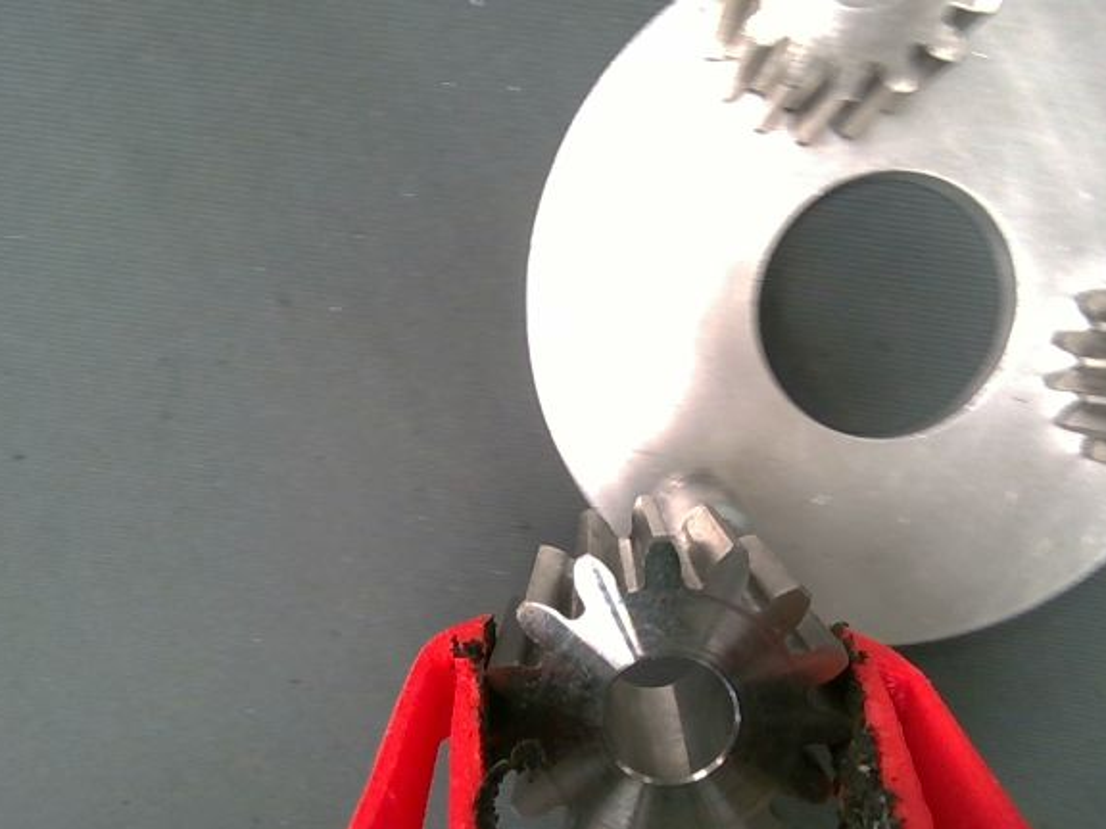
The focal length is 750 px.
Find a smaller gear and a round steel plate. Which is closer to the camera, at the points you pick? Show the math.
Smaller gear: at (661, 703), depth ≈ 8.3 cm
Round steel plate: at (728, 382), depth ≈ 15.4 cm
Comparison: 8.3 < 15.4
Closer to the camera: smaller gear
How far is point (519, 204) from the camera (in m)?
0.152
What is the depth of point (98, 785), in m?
0.177
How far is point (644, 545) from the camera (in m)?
0.089
